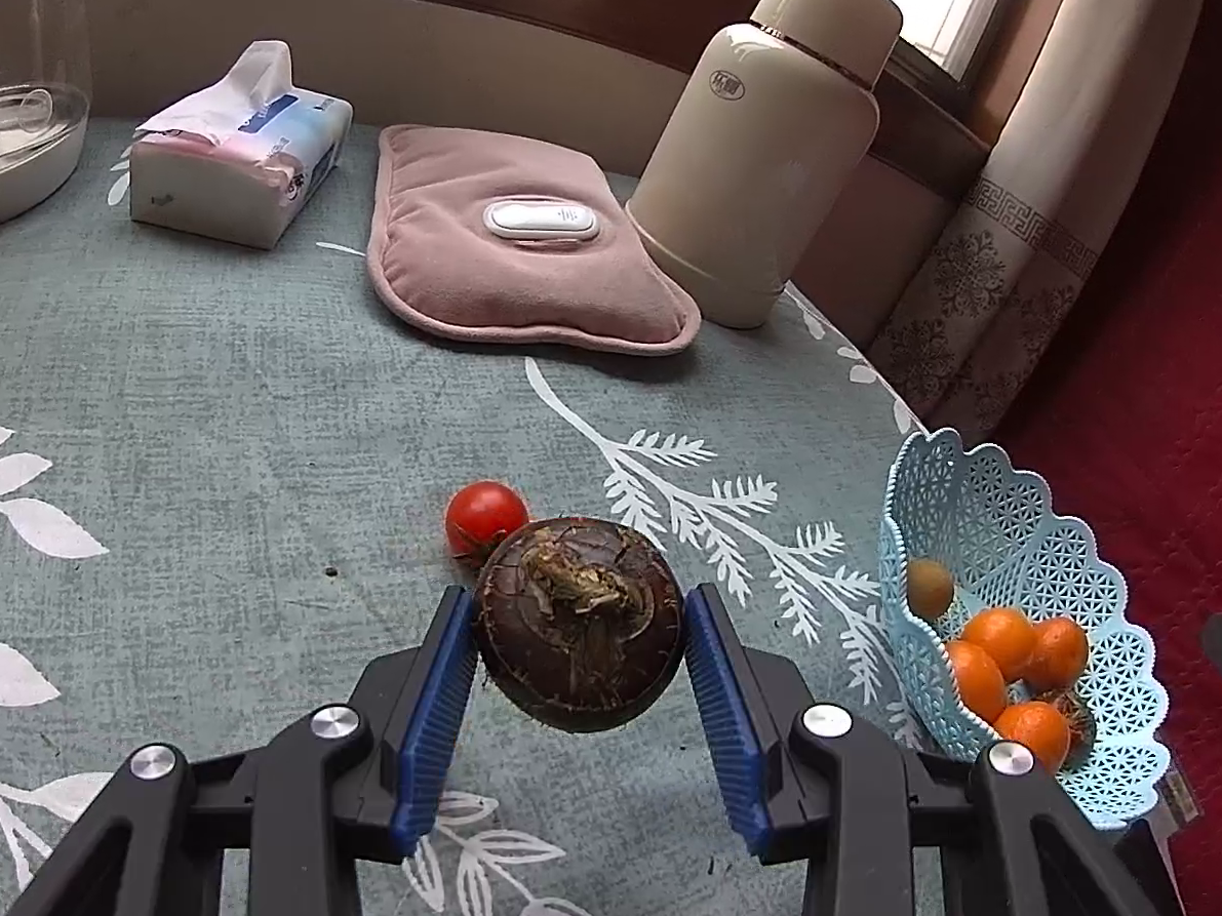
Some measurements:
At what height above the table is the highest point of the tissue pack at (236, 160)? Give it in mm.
61 millimetres
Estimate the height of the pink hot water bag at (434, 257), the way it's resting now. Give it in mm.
43 millimetres
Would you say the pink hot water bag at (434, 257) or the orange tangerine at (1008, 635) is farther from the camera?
the pink hot water bag
